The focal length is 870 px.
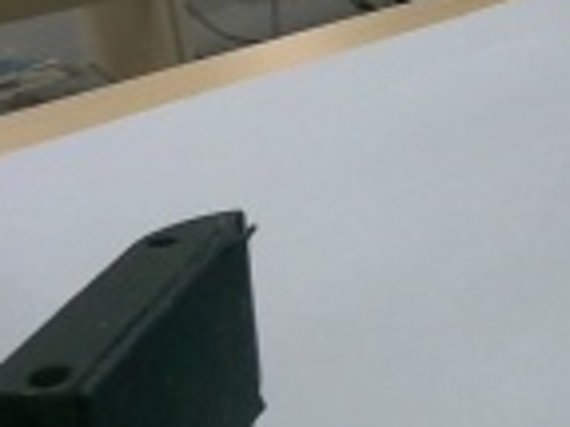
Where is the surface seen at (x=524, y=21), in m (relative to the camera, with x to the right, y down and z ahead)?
(0.163, -0.133, 0.577)

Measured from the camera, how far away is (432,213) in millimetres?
387

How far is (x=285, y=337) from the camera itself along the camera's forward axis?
32.9 centimetres

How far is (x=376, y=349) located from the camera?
316 mm

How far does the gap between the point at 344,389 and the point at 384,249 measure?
0.08 m

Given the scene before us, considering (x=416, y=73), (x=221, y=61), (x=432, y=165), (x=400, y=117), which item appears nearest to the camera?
(x=432, y=165)

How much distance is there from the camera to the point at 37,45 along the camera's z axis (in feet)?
8.00

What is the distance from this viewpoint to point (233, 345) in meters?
0.10

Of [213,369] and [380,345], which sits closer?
[213,369]

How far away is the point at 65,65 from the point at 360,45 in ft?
6.17

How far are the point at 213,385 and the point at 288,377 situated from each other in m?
0.22

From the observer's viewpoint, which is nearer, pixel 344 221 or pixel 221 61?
pixel 344 221

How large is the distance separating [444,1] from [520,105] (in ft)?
0.80

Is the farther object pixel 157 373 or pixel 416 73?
pixel 416 73

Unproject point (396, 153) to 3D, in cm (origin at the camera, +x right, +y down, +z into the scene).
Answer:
(5.7, -3.0, 43.9)

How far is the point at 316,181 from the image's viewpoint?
425mm

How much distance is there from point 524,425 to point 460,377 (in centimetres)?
3.1

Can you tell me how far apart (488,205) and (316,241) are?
7.9 cm

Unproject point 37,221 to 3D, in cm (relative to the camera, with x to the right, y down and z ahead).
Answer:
(-10.5, 0.3, 42.3)

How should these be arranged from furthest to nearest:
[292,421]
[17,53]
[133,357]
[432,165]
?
1. [17,53]
2. [432,165]
3. [292,421]
4. [133,357]

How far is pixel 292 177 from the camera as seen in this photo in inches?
16.92

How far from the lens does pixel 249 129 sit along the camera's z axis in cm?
48.0

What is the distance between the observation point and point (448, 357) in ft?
1.00
